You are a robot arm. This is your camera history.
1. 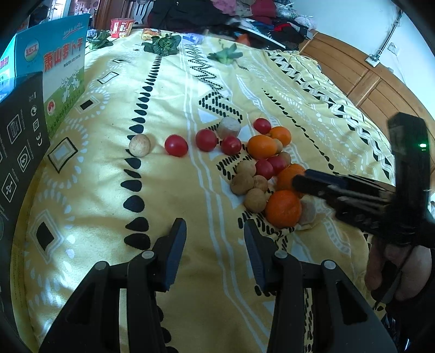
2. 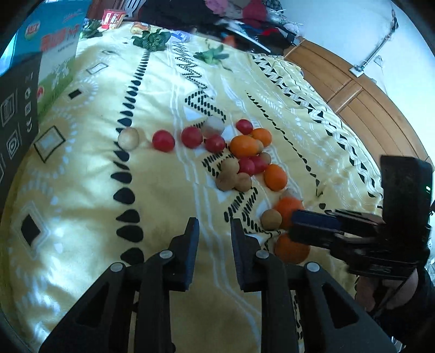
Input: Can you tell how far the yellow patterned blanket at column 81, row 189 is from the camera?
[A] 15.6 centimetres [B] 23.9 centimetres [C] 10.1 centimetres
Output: [C] 10.1 centimetres
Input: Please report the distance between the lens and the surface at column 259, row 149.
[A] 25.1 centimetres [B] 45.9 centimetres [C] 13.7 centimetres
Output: [A] 25.1 centimetres
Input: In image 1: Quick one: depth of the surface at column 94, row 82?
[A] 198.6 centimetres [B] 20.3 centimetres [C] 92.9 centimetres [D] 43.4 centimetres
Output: [B] 20.3 centimetres
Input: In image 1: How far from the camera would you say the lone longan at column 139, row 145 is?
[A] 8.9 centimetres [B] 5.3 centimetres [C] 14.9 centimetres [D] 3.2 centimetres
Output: [C] 14.9 centimetres
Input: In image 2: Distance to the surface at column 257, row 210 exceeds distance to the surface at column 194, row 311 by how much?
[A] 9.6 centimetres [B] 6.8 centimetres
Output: [A] 9.6 centimetres
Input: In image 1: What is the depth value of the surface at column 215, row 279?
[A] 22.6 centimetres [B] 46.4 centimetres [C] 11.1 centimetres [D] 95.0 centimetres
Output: [C] 11.1 centimetres
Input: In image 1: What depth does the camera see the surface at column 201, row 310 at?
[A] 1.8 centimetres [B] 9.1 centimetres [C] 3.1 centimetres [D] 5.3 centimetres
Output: [B] 9.1 centimetres
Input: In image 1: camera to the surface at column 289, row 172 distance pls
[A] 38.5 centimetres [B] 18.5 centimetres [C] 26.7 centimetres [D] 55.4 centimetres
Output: [B] 18.5 centimetres
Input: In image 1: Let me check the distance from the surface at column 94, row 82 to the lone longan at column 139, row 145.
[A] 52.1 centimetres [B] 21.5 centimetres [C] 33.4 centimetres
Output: [B] 21.5 centimetres
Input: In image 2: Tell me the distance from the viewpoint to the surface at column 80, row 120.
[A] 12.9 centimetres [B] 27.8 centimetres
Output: [A] 12.9 centimetres
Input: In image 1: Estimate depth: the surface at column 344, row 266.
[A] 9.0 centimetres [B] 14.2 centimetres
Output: [B] 14.2 centimetres
